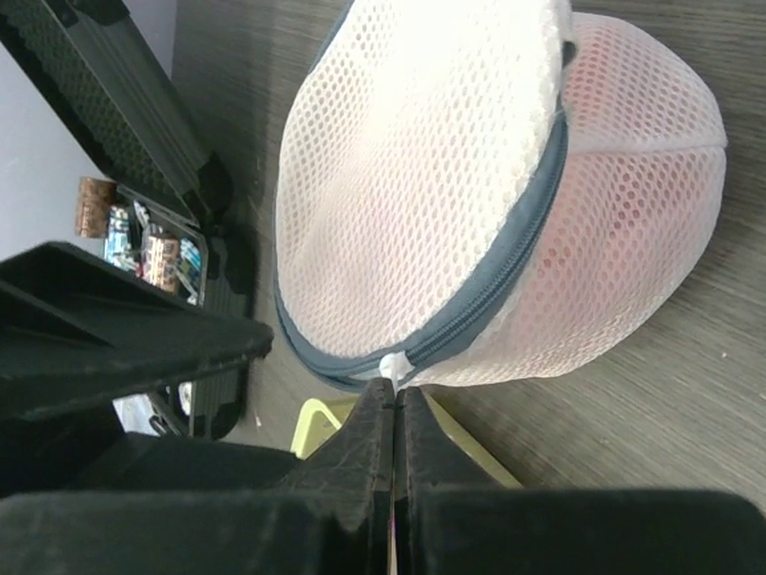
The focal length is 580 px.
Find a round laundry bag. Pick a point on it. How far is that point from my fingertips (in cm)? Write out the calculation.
Where the fingertips would meet: pixel (395, 395), depth ≈ 14.9 cm
Round laundry bag: pixel (506, 138), depth ≈ 14.4 cm
Ahead = object depth − fingertip depth = 14.4 − 14.9 = -0.5 cm
Right of the fingertips ≈ 2.8 cm
Down from the fingertips ≈ -6.5 cm
Total distance = √(ahead² + right² + down²) = √((-0.5)² + 2.8² + (-6.5)²) = 7.1 cm
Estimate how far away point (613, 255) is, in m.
0.173
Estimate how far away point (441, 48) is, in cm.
17.1
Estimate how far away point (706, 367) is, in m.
0.240
